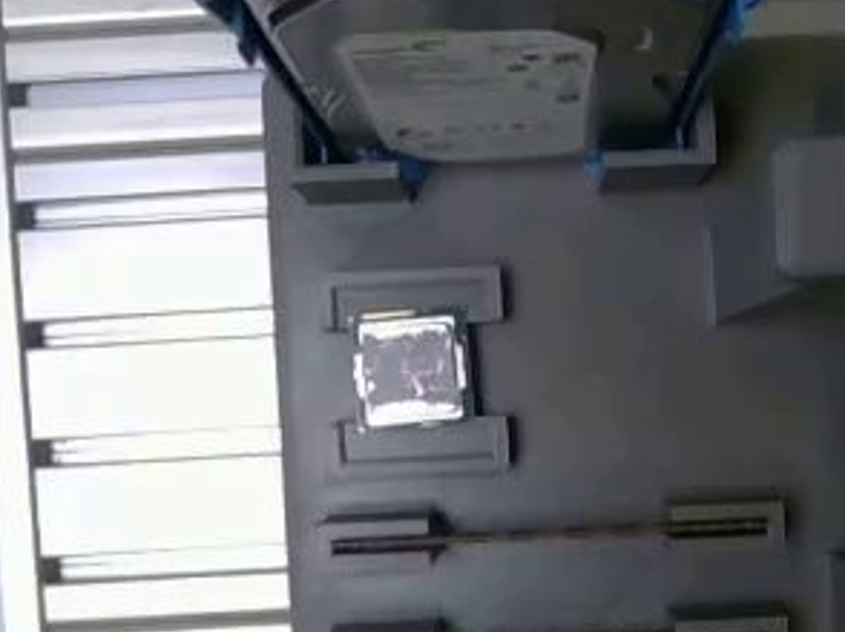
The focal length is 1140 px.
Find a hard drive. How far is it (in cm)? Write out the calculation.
Location: (484, 21)
Edges: (226, 22), (749, 10)
Size in pixels = √((749 − 226)² + (22 − 10)²) = 523 px
True size ≈ 11.2 cm
Distance = focal length × true size / size in pixels = 1140 × 11.2 / 523 = 24.4 cm
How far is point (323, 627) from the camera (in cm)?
37.1
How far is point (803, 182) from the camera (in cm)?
23.3
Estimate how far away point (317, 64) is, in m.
0.263
